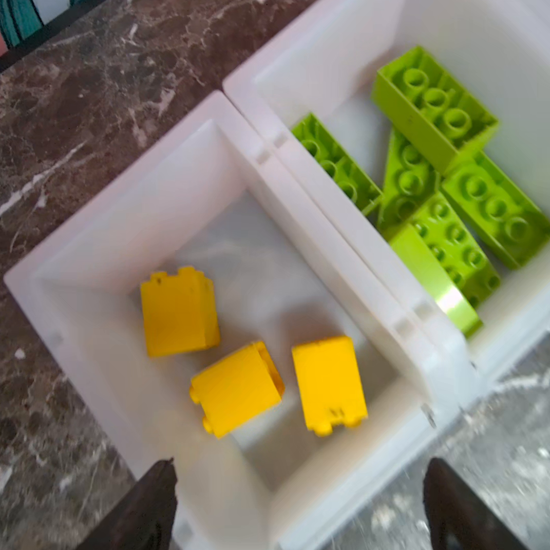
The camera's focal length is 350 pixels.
If someone looked at this image through the back of the sheet, on which side of the lime green brick near x=496, y=208 would they see the yellow lego near x=178, y=298, right or left? right
Which way does the yellow lego near x=178, y=298 travel if it's shoved outward, away from the photo's middle, right or left? left
Is the lime green brick near x=496, y=208 farther from the left or right edge of the photo? left
